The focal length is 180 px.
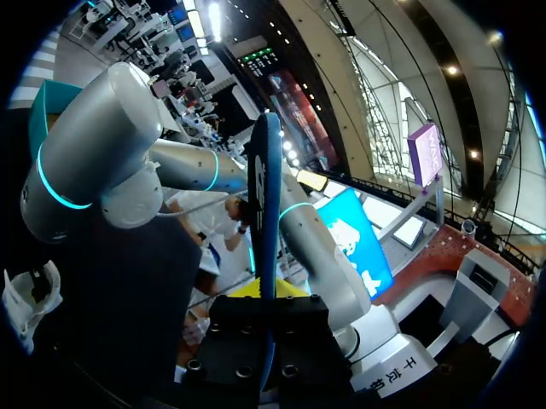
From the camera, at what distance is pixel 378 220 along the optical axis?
9.647 ft

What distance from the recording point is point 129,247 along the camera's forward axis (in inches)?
18.26

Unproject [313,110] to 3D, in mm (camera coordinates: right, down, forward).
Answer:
(1600, -3745, 6011)

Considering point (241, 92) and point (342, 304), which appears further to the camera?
point (241, 92)

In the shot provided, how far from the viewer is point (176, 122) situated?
1971 mm

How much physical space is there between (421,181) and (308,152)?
16.978 feet

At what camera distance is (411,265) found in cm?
178.4

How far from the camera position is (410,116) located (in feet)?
11.982

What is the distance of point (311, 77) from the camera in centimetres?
496.4

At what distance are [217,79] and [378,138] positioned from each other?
6302 mm

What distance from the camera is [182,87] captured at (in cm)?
450.8

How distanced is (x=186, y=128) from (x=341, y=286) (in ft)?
11.382

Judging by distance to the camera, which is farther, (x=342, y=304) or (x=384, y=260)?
(x=384, y=260)

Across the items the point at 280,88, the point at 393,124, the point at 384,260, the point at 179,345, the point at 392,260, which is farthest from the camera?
the point at 280,88

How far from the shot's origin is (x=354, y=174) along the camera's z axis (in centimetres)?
585.5

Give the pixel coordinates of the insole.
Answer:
[265, 196]

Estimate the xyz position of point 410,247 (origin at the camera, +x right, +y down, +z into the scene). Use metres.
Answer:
(2.022, 0.564, 2.004)

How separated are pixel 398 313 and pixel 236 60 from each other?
8611mm
